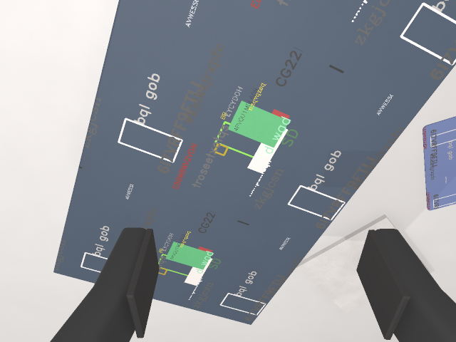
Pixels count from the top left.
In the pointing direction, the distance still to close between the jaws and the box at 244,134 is 0.053 meters.
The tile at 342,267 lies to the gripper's right.
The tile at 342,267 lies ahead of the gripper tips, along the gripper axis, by 0.140 meters.
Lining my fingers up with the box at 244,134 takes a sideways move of 0.003 meters left.
